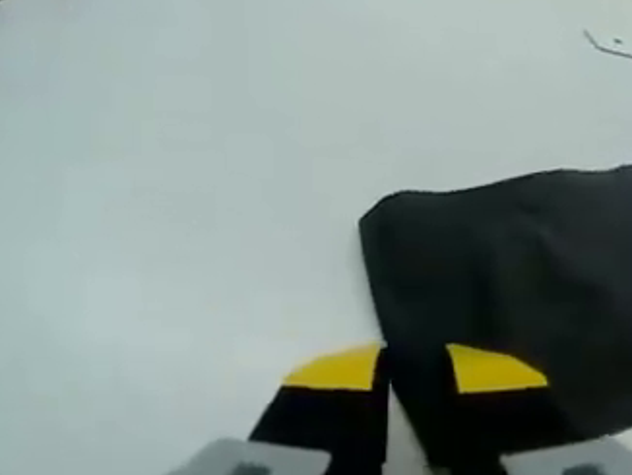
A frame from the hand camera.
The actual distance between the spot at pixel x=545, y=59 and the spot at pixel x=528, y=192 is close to 0.181 meters.
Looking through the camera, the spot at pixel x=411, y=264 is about 0.144 meters away.
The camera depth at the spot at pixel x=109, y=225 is 0.183 meters.
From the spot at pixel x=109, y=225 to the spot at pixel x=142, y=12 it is 0.377 meters.
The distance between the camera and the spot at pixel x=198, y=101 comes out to 0.251 meters.
